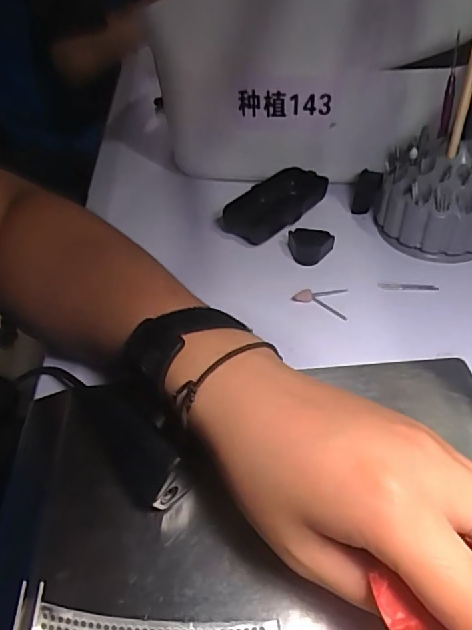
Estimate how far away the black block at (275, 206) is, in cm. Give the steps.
Edge pixels: (229, 232), (319, 175)
True size ≈ 10.1 cm
Size in pixels = √((319 - 229)² + (232 - 175)²) = 107 px
Focal length ≈ 500 px
Depth = focal length · true size / size in pixels = 500 · 10.1 / 107 = 47.2 cm
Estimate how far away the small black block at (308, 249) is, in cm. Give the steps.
Edge pixels: (287, 244), (334, 244)
True size ≈ 4.1 cm
Size in pixels = 334 - 287 = 47 px
Depth = focal length · true size / size in pixels = 500 · 4.1 / 47 = 43.6 cm
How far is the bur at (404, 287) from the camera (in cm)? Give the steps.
Edge pixels: (378, 286), (438, 288)
True size ≈ 4.9 cm
Size in pixels = √((438 - 378)² + (288 - 286)²) = 60 px
Depth = focal length · true size / size in pixels = 500 · 4.9 / 60 = 40.8 cm
